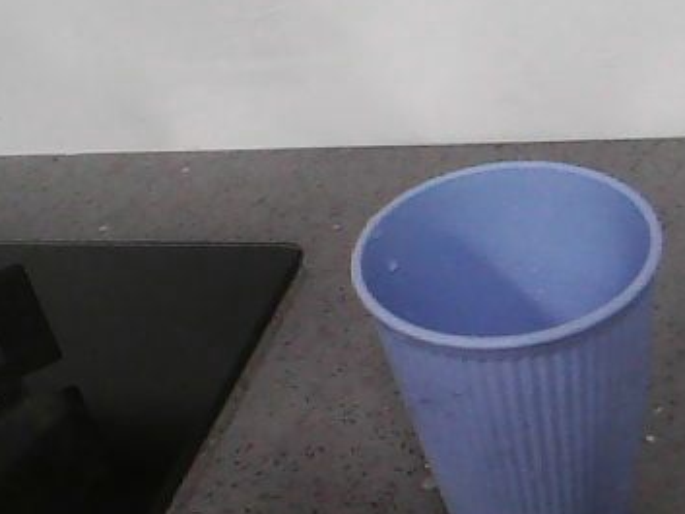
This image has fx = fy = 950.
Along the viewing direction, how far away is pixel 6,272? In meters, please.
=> About 0.373 meters.
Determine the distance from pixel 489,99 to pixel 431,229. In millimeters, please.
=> About 230 millimeters.
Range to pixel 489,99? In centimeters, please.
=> About 49.7 centimeters.
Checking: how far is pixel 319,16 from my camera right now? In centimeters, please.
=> About 49.6 centimeters.
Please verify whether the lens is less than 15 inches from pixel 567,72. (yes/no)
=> No.
